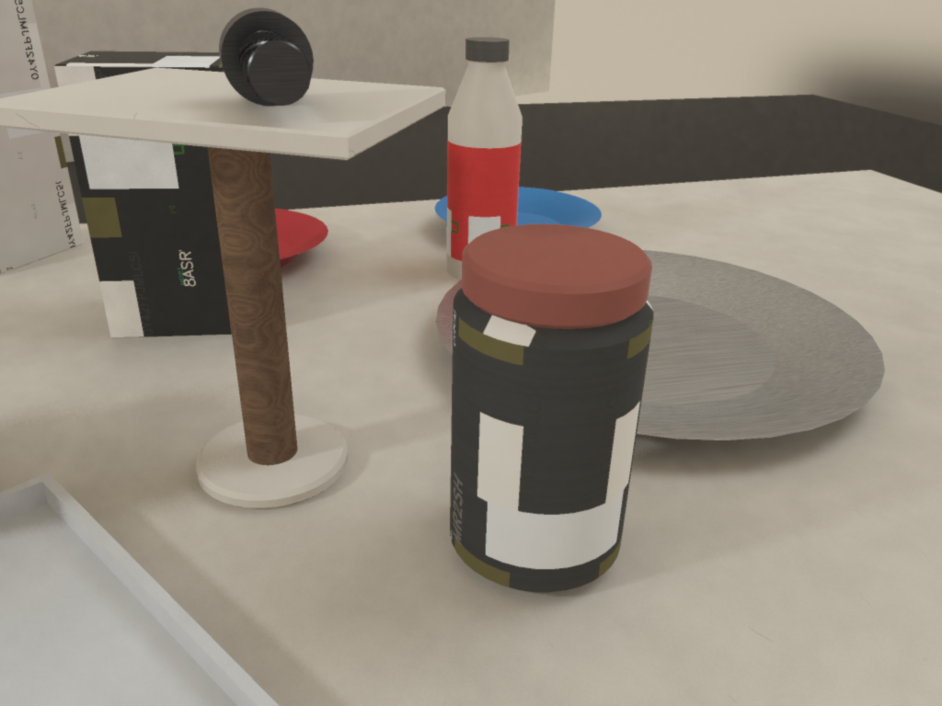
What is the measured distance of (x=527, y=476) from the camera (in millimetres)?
272

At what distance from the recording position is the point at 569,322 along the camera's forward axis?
0.811 ft

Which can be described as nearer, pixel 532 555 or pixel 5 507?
pixel 532 555

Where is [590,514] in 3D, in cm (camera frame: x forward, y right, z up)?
(28.3, 4.3, -5.9)

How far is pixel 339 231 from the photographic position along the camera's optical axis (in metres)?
0.685

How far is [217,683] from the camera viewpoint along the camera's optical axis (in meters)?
0.259

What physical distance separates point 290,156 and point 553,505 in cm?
372.0

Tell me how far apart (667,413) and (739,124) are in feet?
15.799

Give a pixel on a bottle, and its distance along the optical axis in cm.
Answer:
(482,150), 54.1 cm

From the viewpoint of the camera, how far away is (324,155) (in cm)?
24.2

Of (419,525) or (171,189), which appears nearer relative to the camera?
(419,525)

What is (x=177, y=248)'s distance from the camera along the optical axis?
1.535ft

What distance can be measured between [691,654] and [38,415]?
0.340 m

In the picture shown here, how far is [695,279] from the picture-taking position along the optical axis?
571 mm

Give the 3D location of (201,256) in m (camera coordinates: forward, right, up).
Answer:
(0.472, -0.163, 0.059)

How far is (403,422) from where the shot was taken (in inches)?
16.18

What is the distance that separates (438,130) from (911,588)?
4281 millimetres

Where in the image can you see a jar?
(545, 402)

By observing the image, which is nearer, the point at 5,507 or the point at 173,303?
the point at 5,507
